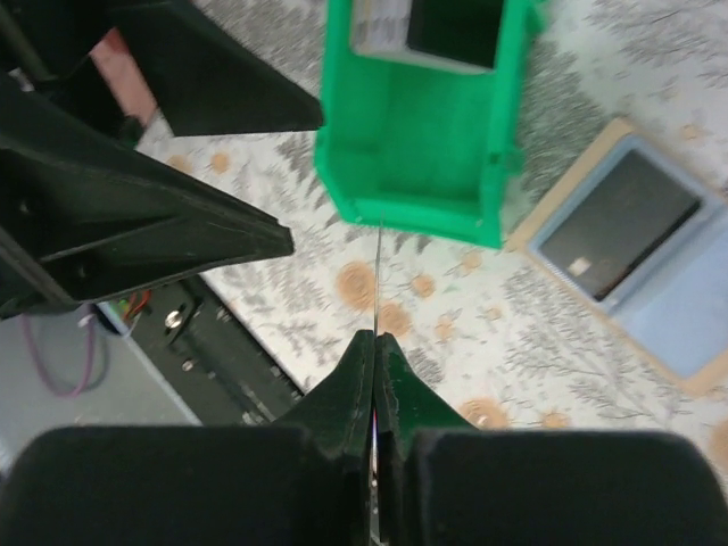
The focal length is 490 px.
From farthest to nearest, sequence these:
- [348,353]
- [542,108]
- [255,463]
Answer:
1. [542,108]
2. [348,353]
3. [255,463]

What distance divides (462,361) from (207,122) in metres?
0.252

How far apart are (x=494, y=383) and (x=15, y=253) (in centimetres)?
31.1

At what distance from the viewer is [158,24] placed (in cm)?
19.3

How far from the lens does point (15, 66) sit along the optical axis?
172 mm

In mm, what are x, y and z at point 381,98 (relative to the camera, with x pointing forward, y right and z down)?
(361, 13, -128)

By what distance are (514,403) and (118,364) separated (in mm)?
442

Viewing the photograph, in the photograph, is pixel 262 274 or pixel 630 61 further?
pixel 262 274

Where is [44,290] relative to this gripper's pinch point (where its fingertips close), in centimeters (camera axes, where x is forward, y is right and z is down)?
(2.0, -11.2, -1.4)

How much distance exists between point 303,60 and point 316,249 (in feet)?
0.502

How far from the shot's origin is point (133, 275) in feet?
0.580

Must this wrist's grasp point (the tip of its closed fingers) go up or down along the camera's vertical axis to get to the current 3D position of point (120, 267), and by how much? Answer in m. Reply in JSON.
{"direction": "up", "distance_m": 0.022}

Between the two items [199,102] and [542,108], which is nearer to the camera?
[199,102]

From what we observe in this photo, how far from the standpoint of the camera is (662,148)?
296 millimetres

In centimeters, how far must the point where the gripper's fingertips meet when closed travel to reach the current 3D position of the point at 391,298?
24.8

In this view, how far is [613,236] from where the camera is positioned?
0.307m

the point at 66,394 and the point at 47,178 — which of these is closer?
the point at 47,178

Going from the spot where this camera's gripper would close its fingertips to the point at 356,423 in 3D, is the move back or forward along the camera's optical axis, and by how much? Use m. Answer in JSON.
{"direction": "back", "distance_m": 0.071}

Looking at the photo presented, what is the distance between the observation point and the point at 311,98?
0.215m

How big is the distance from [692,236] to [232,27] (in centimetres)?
38.7

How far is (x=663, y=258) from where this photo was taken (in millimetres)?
297

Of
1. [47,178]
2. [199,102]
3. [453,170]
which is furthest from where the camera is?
[453,170]

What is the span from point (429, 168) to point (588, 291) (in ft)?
0.465

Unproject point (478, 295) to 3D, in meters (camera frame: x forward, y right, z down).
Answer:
(0.364, 0.085, 0.016)

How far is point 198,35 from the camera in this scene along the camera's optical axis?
0.195 m

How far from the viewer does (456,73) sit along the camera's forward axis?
1.131ft

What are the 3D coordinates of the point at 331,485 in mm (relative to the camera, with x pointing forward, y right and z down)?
(44, -3, 19)
